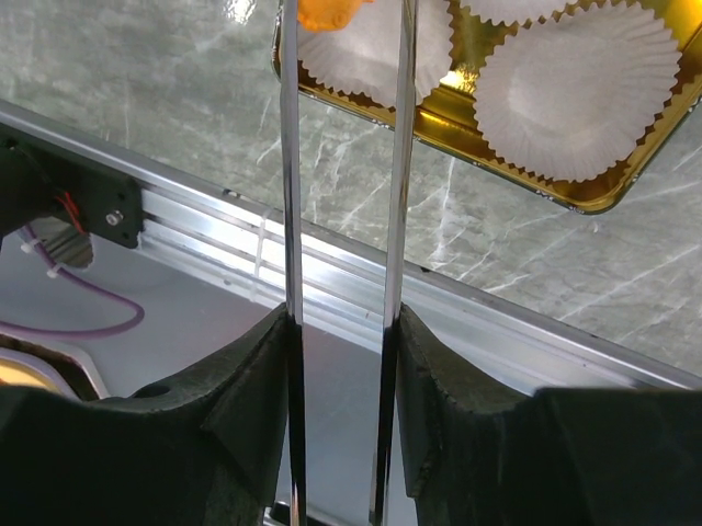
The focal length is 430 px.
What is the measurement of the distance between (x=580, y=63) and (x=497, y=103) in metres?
0.04

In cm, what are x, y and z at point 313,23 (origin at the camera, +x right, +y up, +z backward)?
(-2.0, 10.2, -18.5)

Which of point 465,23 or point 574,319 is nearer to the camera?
point 465,23

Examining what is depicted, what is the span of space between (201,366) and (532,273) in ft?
0.80

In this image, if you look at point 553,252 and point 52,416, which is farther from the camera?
point 553,252

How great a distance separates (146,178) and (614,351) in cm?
36.7

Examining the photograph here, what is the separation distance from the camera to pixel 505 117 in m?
0.22

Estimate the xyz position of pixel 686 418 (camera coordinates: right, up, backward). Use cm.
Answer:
(2.5, -1.2, -3.3)

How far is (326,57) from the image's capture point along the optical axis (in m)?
0.21

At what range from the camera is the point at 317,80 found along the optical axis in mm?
207

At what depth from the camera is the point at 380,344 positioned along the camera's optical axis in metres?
0.36

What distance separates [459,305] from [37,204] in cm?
33.7

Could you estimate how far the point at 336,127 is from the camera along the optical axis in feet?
0.87

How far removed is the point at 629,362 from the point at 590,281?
0.253 feet

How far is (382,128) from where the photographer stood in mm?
257

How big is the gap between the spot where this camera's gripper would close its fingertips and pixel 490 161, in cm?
11.6

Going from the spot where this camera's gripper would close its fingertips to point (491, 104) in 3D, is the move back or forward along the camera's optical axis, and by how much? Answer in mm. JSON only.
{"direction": "forward", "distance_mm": 57}

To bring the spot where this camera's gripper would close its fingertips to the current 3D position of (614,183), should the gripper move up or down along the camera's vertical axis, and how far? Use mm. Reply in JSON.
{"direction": "up", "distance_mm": 53}

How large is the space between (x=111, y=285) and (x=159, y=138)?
0.19m

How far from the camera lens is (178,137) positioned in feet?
0.99

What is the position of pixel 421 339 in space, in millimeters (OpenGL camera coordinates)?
(16, -19, -107)

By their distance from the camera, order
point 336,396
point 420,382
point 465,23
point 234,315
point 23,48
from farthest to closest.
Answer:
point 336,396
point 234,315
point 23,48
point 465,23
point 420,382

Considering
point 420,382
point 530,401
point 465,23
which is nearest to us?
point 530,401

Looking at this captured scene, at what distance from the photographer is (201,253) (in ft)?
1.19

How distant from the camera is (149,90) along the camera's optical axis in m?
0.29

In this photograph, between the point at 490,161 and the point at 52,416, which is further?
the point at 490,161

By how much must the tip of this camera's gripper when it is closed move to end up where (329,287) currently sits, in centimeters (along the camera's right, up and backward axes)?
(-1.8, -0.3, -19.3)
